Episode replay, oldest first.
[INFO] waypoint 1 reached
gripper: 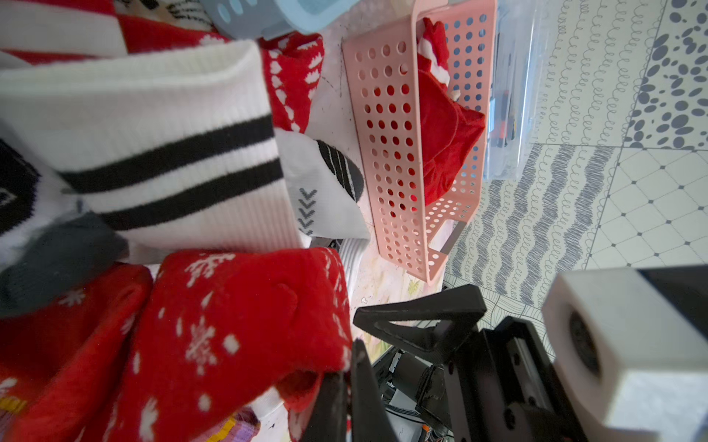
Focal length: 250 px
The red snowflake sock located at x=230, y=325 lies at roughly 9 cm from the camera.
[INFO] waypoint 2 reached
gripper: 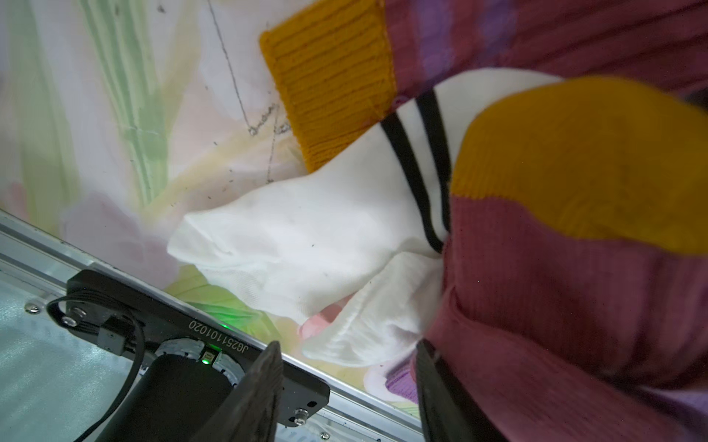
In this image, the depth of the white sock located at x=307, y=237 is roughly 13 cm.
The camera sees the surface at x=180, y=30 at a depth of 9 cm.
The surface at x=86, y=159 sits 12 cm from the camera.
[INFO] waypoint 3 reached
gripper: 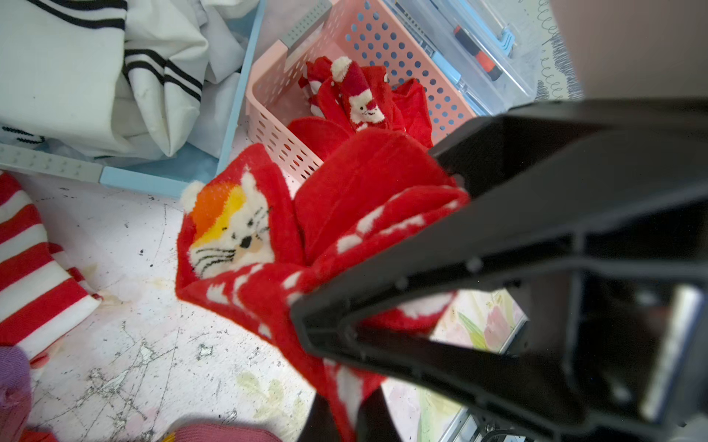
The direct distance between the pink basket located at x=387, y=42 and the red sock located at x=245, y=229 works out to 31 cm.
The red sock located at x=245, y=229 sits 12 cm from the camera.
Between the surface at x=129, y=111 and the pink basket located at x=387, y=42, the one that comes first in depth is the surface at x=129, y=111.
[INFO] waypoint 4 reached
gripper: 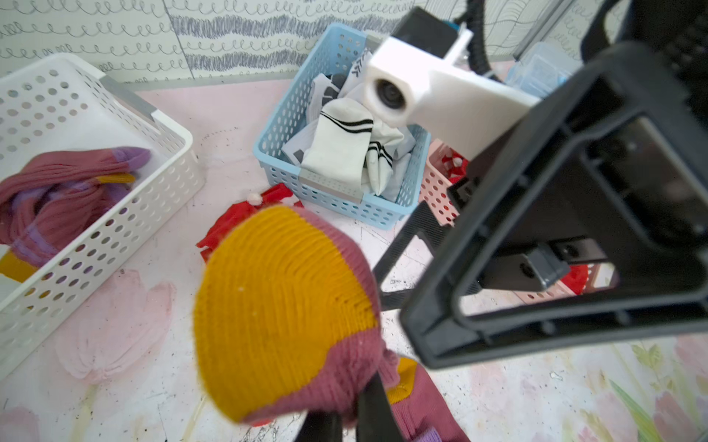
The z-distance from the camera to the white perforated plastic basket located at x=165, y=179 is 28 cm.
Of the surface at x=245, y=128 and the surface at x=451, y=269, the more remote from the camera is the surface at x=245, y=128.
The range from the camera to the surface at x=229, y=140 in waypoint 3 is 19 cm.
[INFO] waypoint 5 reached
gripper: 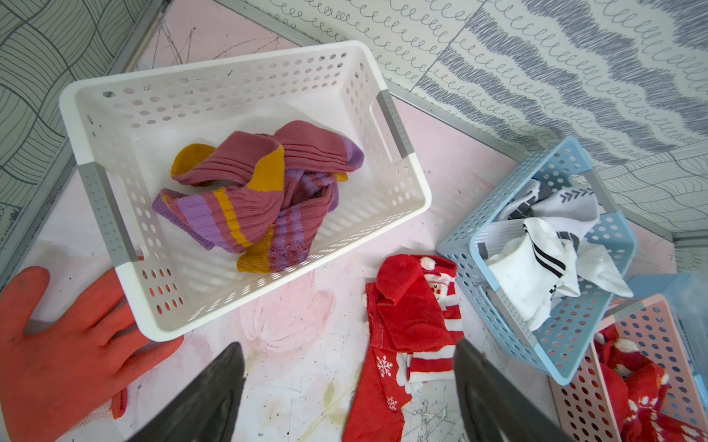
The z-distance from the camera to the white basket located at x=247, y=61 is 25 cm.
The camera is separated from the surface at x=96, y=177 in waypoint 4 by 28 cm.
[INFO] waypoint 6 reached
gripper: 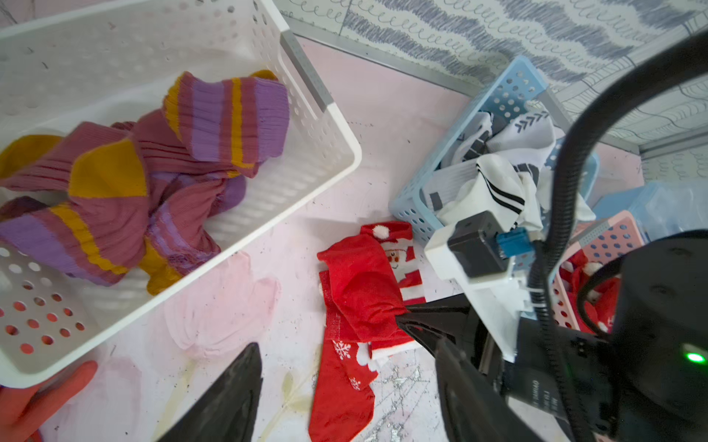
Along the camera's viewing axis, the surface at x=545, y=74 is 42 cm out.
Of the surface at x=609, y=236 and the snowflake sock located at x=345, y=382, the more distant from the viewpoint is the surface at x=609, y=236.
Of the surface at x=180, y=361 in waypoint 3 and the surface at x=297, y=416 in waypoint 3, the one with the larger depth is the surface at x=297, y=416 in waypoint 3.
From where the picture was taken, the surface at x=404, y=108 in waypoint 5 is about 41 cm away.
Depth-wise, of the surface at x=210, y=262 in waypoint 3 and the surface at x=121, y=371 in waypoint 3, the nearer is the surface at x=210, y=262 in waypoint 3.
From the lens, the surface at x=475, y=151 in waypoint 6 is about 36 cm away.
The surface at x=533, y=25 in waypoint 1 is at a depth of 32 cm.
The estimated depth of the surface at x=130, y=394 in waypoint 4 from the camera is 25 cm.
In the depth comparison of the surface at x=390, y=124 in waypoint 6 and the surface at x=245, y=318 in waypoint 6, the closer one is the surface at x=245, y=318 in waypoint 6.
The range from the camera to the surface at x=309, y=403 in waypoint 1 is 9 cm.
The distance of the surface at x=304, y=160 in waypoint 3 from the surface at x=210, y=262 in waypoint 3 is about 14 cm.
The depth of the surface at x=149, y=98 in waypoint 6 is 27 cm.
